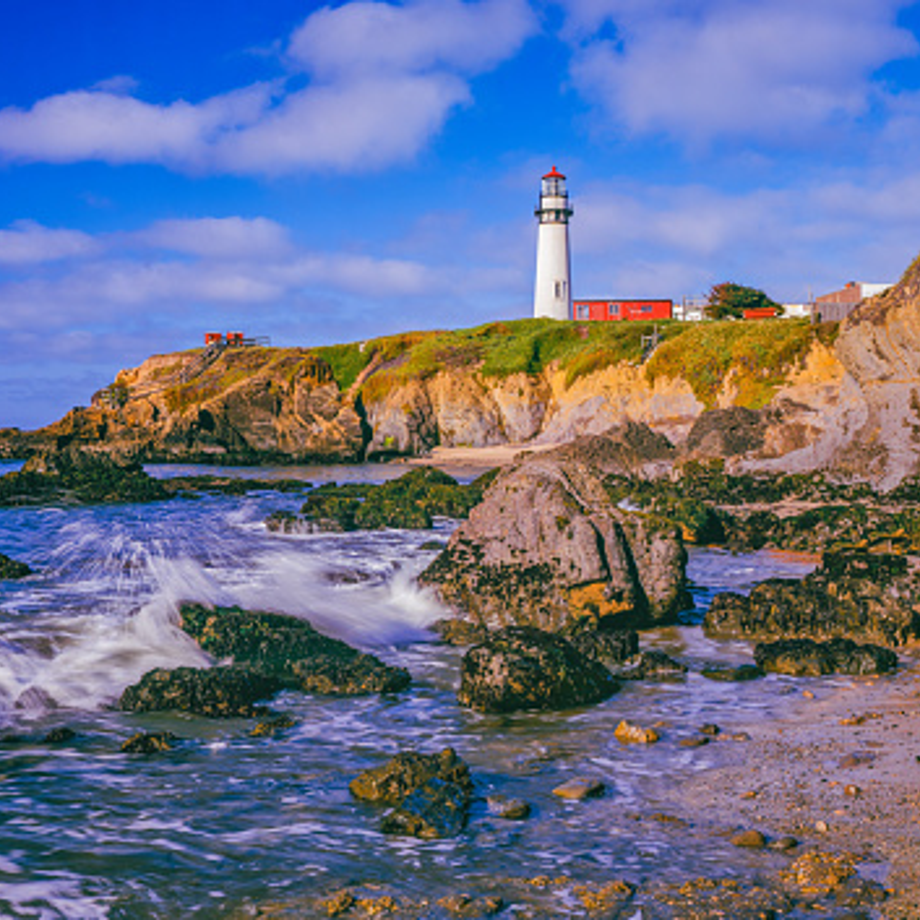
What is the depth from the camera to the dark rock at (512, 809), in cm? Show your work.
Edge pixels: (487, 803), (531, 810)
Physical size parallel to the image plane ≈ 28.3 cm
Size in the image = √((531 − 487)² + (810 − 803)²) = 45 px
Focal length ≈ 910 px
Depth = focal length × physical size / size in the image = 910 × 28.3 / 45 = 572.3 cm
